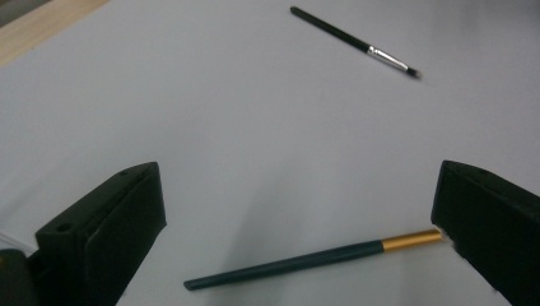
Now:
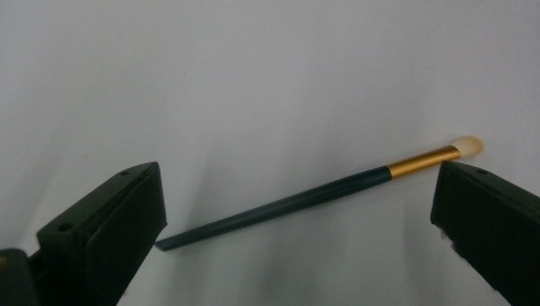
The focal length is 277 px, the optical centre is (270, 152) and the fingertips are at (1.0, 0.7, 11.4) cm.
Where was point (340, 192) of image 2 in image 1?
[339, 258]
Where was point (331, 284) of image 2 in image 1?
out of view
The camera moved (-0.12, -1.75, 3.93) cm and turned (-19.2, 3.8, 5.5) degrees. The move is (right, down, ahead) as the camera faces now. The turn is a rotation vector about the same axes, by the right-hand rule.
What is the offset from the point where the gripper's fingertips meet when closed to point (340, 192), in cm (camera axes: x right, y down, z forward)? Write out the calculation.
Same point in image 1: (339, 258)
Lens distortion: small
Without the rotation = (339, 258) rotated by (19.2, -3.8, -5.5) degrees = (321, 154)
Parallax in y = 154 - 192 = -38 px
Pixels from centre = 154 - 152 = 2 px
Depth = (focal length · move down - pixels from centre · move ahead) / parallax = (277 · (-1.75) - 2 · 3.93) / (-38) = (-484.75 - 7.86) / (-38) = -492.61 / (-38) = 13.0 cm
Right of the camera = (x - centre x) · depth / focal length = (340 - 270) · 13.0 / 277 = 3.3 cm
Down from the camera = (y - centre y) · depth / focal length = (192 - 152) · 13.0 / 277 = 1.9 cm
Offset = (right, down, depth) - fingertips = (3.3, 1.9, 13.0) - (1.0, 0.7, 11.4) = (2.3, 1.2, 1.6) cm
Between the fingers? maybe
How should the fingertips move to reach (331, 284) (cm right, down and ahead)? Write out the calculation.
Same point in image 1: out of view, so can't triangulate
Depth by eye ≈ 12.0 cm
Right of the camera = (x - centre x) · depth / focal length = (331 - 270) · 12.0 / 277 = 2.6 cm
Down from the camera = (y - centre y) · depth / focal length = (284 - 152) · 12.0 / 277 = 5.7 cm
Offset = (right, down, depth) - fingertips = (2.6, 5.7, 12.0) - (1.0, 0.7, 11.4) = (1.6, 5.0, 0.6) cm
Between the fingers? no
